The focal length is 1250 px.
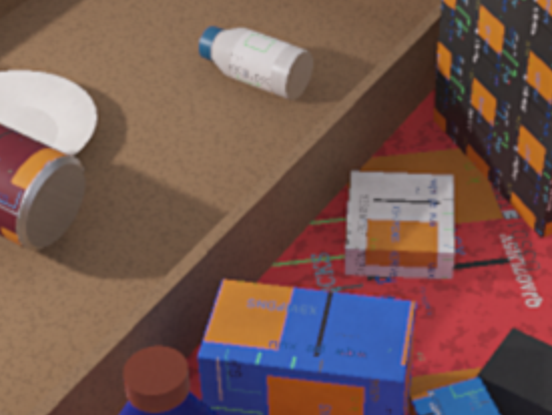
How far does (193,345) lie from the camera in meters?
0.87

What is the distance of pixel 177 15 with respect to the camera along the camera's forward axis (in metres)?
1.18

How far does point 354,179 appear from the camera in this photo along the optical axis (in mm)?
962

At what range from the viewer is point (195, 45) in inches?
45.09

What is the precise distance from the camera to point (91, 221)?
0.97m
